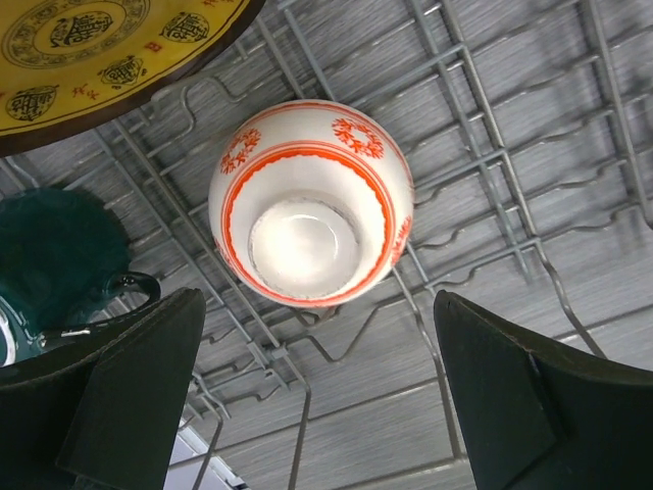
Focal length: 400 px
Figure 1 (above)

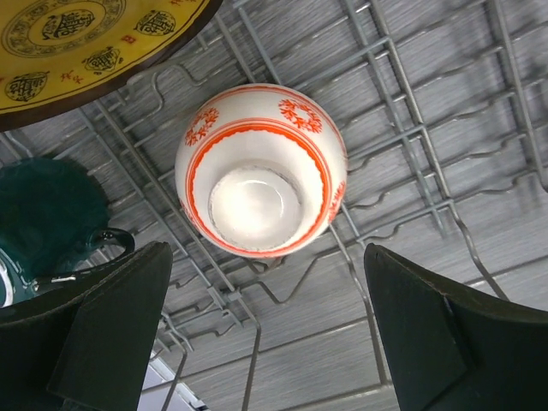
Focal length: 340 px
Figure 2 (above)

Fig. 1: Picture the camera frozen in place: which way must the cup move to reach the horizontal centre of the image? right
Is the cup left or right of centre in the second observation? left
